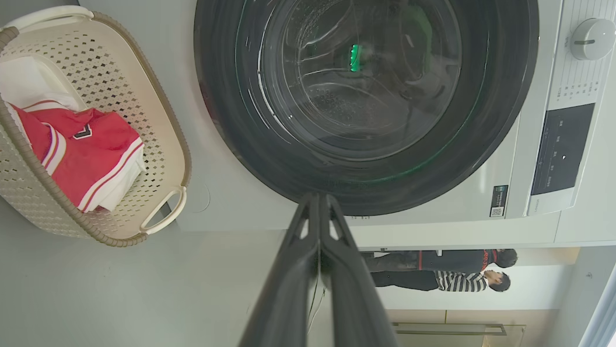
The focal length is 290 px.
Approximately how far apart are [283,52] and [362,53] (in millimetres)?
126

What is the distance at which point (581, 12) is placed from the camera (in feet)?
1.11

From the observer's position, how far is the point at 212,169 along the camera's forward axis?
563mm

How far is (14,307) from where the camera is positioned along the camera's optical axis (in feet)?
1.16

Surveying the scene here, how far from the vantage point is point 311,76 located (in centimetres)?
48.0

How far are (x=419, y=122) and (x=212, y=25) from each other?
345 millimetres

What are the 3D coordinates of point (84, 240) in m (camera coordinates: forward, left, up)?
(0.455, 0.350, -0.106)

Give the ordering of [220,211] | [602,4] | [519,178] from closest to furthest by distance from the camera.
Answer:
[602,4] < [519,178] < [220,211]

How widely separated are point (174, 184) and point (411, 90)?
411 millimetres

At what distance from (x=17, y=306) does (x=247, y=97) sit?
407 mm

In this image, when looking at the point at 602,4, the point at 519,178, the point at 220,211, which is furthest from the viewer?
the point at 220,211

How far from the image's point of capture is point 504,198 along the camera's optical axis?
470 millimetres

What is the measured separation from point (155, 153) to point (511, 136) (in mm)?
579

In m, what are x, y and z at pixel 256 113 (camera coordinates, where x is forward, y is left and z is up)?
(0.459, 0.080, 0.095)

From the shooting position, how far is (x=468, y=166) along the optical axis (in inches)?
16.60

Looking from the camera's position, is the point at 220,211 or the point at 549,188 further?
the point at 220,211

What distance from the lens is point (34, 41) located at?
0.35 metres

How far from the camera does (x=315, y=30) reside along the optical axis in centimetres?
44.8

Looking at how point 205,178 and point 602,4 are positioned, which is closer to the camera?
point 602,4

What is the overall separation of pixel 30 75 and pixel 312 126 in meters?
0.39

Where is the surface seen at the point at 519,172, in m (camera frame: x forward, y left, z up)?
(0.446, -0.349, 0.001)

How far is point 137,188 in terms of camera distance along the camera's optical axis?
0.47 meters

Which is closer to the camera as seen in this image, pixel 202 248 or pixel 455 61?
pixel 455 61
